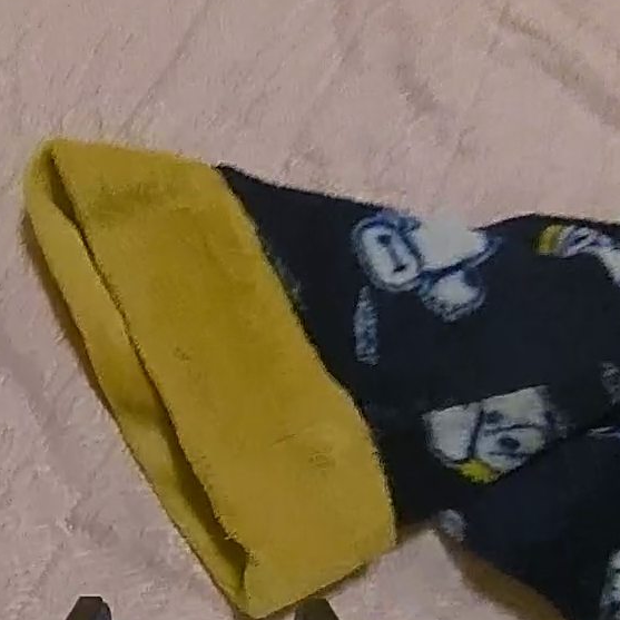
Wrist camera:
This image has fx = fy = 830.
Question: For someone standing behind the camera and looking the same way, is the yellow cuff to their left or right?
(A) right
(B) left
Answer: B

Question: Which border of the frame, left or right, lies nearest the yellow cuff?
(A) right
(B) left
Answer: B

